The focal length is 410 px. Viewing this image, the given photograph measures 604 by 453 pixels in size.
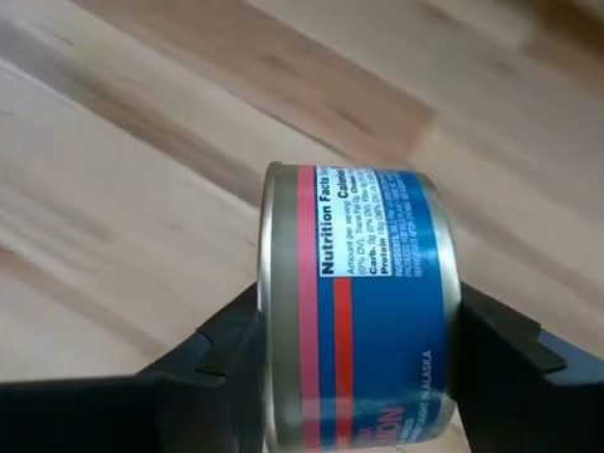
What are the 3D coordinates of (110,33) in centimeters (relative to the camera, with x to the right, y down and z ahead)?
(-10.1, -10.2, 22.0)

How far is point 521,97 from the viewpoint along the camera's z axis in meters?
0.196

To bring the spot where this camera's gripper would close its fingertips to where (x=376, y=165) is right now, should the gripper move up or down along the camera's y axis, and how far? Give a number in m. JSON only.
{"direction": "up", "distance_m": 0.050}

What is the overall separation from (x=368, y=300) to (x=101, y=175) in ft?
0.625

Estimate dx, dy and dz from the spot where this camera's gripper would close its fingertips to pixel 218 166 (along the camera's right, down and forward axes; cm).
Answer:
(-5.9, -5.0, 10.8)

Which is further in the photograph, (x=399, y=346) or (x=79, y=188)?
(x=79, y=188)

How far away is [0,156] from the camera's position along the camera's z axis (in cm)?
23.1

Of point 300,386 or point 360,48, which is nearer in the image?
point 300,386

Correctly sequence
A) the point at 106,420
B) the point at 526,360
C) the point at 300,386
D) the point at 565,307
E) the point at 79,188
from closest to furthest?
1. the point at 106,420
2. the point at 526,360
3. the point at 300,386
4. the point at 565,307
5. the point at 79,188

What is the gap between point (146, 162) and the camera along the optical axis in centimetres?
22.1

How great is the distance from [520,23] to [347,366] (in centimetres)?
19.7

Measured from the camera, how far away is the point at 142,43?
0.716 feet

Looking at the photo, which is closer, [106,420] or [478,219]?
[106,420]

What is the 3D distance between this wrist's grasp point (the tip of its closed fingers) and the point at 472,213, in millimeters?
119

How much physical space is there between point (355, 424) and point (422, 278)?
34 millimetres

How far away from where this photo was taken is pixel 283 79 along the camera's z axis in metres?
0.210

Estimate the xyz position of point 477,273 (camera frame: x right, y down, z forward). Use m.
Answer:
(0.089, 0.024, 0.203)

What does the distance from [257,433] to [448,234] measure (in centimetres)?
5.9

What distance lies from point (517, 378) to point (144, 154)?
0.206m

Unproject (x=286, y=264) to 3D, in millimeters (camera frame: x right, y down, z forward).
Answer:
(-3, 8, 86)

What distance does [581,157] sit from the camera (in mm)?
194

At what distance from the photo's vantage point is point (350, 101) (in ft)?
0.677

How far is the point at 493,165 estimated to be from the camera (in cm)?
19.9

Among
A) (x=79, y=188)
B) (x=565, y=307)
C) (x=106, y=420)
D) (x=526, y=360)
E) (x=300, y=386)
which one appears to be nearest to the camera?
(x=106, y=420)

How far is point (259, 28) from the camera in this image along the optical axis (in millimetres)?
210

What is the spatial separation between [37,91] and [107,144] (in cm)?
4.9

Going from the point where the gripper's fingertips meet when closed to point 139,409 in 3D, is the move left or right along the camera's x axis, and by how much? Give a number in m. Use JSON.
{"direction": "left", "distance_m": 0.031}
